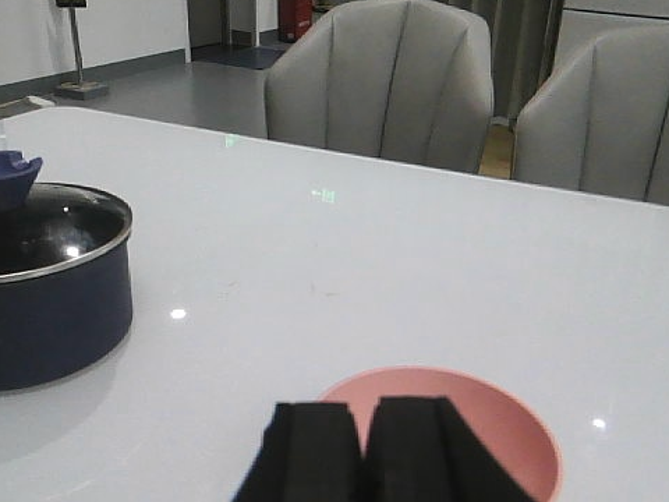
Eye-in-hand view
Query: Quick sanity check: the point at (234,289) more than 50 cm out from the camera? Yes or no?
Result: yes
